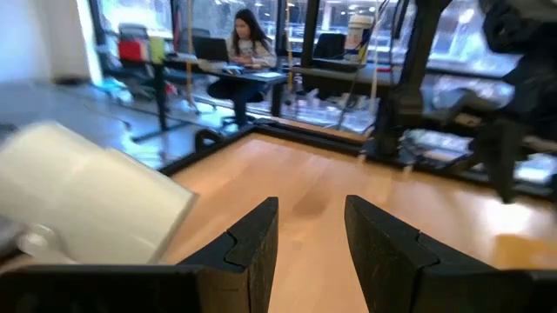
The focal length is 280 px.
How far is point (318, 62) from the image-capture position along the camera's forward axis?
1.114 m

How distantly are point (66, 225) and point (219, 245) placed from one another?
0.737 ft

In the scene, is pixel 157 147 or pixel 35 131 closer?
pixel 35 131

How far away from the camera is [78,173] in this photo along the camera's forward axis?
234mm

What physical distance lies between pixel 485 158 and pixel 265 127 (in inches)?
22.53

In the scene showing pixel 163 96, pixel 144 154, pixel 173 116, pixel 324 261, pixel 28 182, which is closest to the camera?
pixel 28 182

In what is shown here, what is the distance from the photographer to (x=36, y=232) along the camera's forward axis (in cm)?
21.3

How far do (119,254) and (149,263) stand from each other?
2.4cm

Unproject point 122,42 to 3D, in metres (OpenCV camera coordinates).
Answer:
(-1.416, -1.046, 2.489)

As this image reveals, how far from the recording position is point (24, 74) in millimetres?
4055

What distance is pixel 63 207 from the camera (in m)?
0.224

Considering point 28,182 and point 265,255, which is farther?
point 28,182

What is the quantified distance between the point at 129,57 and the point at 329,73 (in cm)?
217.0

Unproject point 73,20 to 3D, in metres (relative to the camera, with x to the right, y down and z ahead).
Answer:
(-2.992, -2.005, 4.018)

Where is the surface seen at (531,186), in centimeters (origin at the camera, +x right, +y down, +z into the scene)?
(53.4, 5.8, 59.4)

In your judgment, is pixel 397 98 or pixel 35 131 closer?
pixel 35 131

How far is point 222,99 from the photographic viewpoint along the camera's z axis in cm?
255.7

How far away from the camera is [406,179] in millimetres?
618

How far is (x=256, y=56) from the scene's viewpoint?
2.613m

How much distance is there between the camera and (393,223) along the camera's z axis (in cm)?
7.9

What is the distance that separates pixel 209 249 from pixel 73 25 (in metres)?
5.364

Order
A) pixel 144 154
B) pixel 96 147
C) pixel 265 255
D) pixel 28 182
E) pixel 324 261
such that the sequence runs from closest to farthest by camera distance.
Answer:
1. pixel 265 255
2. pixel 28 182
3. pixel 96 147
4. pixel 324 261
5. pixel 144 154

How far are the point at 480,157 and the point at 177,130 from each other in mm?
3050
